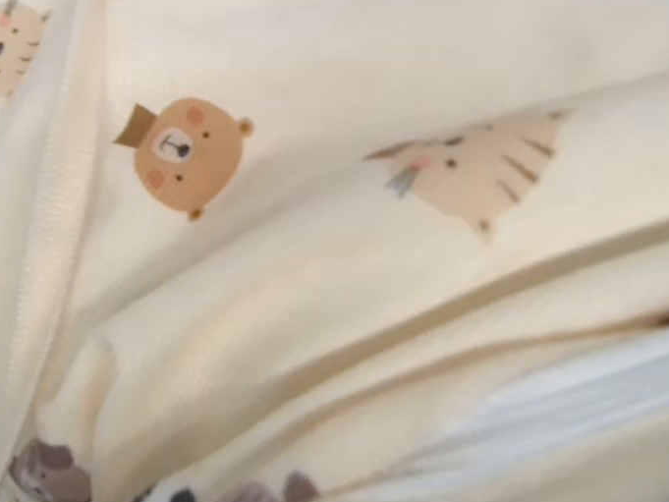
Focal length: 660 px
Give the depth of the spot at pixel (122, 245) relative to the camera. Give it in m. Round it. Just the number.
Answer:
0.13
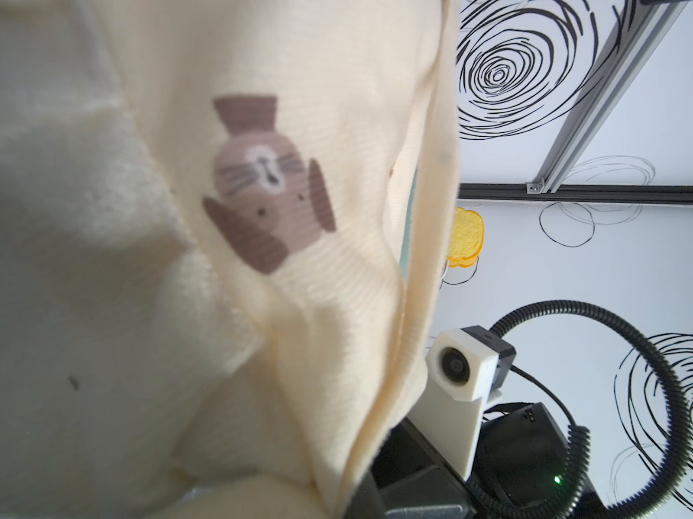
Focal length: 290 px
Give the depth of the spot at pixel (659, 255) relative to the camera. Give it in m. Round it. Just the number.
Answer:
0.69
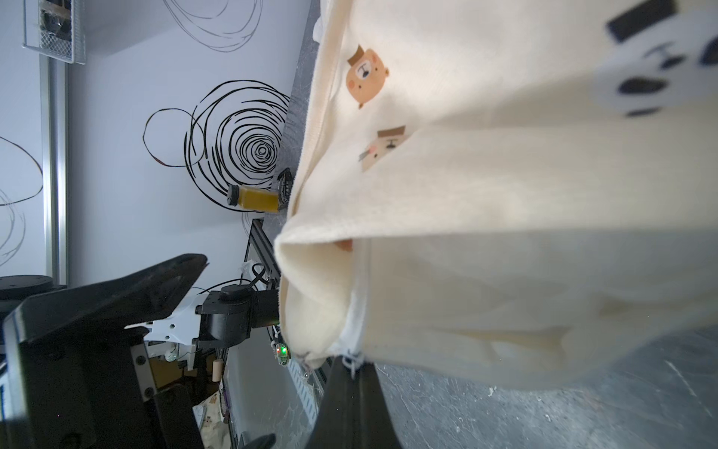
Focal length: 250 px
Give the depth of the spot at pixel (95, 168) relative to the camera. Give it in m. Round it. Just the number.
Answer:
0.52
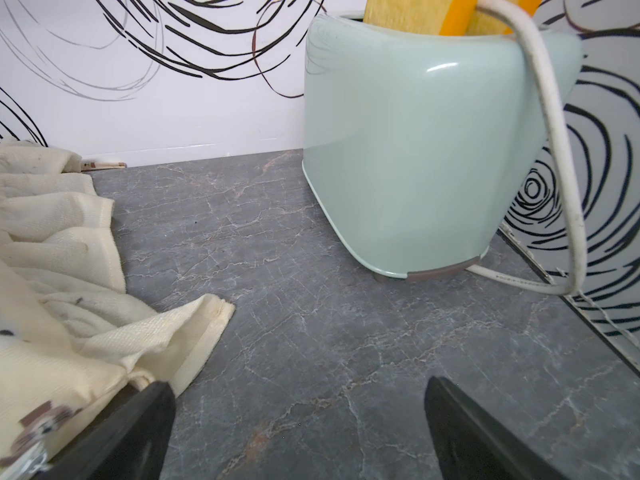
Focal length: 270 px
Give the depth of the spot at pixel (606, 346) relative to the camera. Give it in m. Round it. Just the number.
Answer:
0.22
